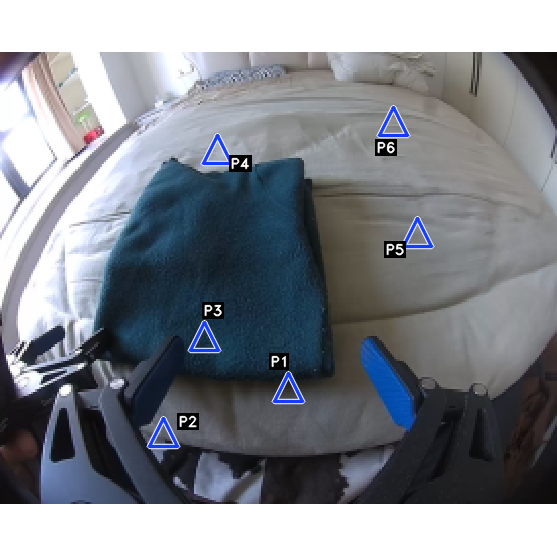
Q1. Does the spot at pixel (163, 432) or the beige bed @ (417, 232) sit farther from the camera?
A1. beige bed @ (417, 232)

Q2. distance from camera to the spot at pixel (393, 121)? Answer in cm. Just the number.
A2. 39.5

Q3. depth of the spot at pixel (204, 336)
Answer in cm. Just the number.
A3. 13.7

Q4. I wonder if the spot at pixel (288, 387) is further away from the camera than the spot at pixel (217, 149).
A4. no

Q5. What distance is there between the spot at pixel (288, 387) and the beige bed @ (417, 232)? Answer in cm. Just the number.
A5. 23.4

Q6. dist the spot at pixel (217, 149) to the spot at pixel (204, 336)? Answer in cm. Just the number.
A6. 35.9

